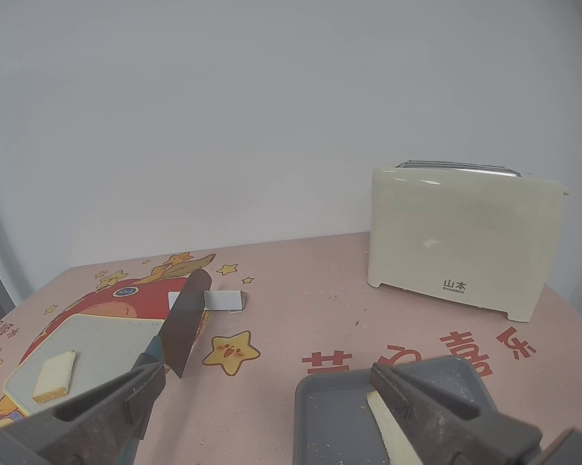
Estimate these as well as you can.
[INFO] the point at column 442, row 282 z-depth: 23.1 cm
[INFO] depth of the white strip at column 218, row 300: 27.7 cm
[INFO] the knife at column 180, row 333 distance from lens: 19.5 cm
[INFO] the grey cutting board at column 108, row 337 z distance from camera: 22.8 cm
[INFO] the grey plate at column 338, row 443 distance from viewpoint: 11.5 cm
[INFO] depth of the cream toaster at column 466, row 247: 20.6 cm
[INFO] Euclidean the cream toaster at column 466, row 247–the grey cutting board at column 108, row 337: 46.3 cm
